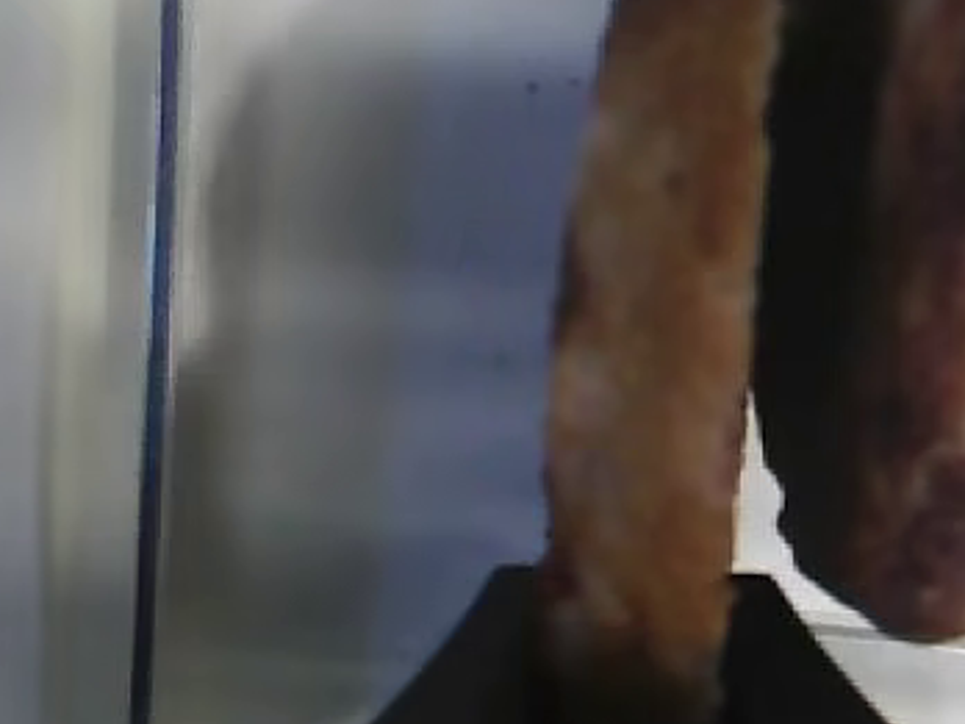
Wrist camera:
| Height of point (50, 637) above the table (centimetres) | 0.0 |
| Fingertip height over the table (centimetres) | 6.8 |
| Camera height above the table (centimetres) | 18.1 |
